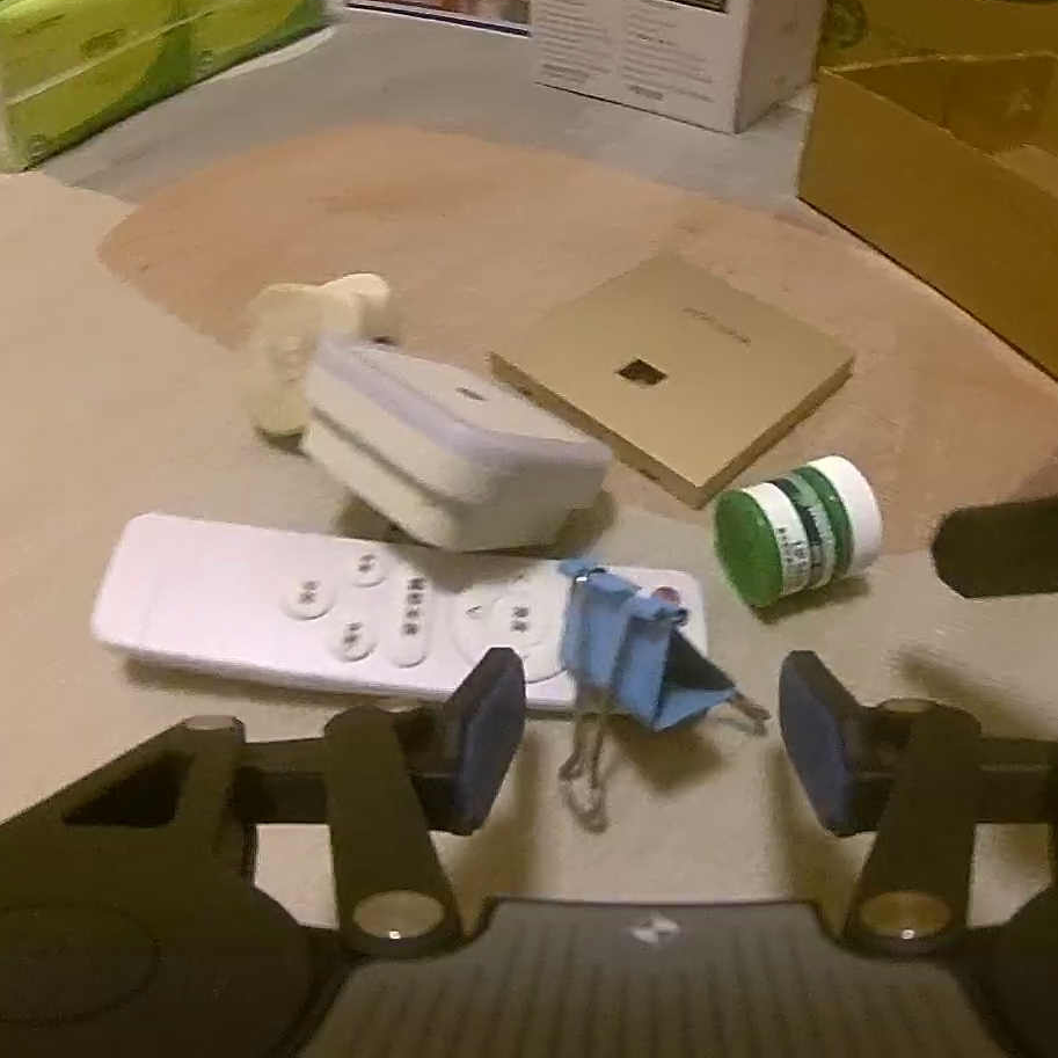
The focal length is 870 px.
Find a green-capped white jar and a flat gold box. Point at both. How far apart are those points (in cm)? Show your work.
Green-capped white jar: pixel (800, 530), depth ≈ 20.2 cm
Flat gold box: pixel (672, 373), depth ≈ 26.8 cm
Difference in the image plane ≈ 5.2 cm
Depth difference = 26.8 − 20.2 = 6.6 cm
Total distance = √(difference in the image plane² + depth difference²) = √(5.2² + 6.6²) = 8.4 cm
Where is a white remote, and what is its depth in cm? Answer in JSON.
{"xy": [307, 611], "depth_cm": 18.1}
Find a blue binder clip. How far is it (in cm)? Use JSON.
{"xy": [643, 651], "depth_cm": 15.0}
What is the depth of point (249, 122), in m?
0.405
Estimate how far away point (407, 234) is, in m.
0.331
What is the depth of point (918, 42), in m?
0.475
